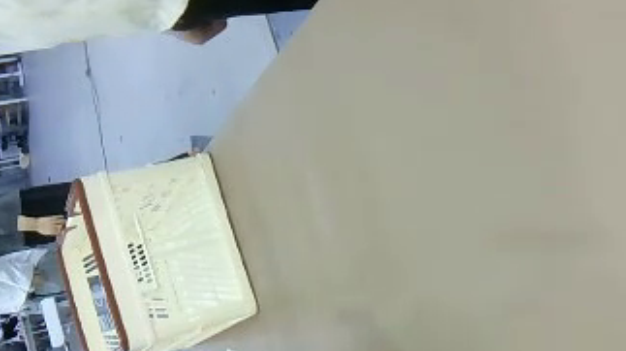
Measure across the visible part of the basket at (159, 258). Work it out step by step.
Actual size ≈ 26.6 cm
Opposite edges: (123, 171), (179, 348)
Size in the image = √((179 − 123)² + (348 − 171)²) = 186 px
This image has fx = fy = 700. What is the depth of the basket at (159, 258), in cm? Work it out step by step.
Distance from the camera = focal length × actual size ÷ size in the image = 700 × 26.6 ÷ 186 = 100.1 cm
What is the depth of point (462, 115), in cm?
55.5
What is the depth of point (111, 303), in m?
0.921
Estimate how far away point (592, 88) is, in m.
0.436
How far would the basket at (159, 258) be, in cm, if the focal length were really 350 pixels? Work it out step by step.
Distance from the camera = focal length × actual size ÷ size in the image = 350 × 26.6 ÷ 186 = 50.1 cm
